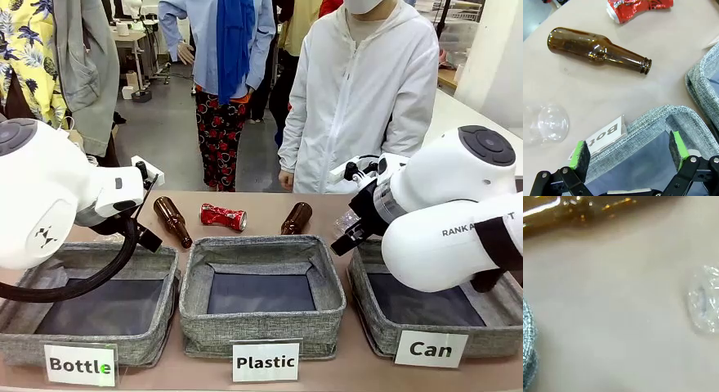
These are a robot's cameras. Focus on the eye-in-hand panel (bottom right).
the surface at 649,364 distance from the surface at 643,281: 7 cm
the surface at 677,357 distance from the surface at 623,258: 9 cm
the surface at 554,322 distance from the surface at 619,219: 11 cm
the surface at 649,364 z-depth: 27 cm
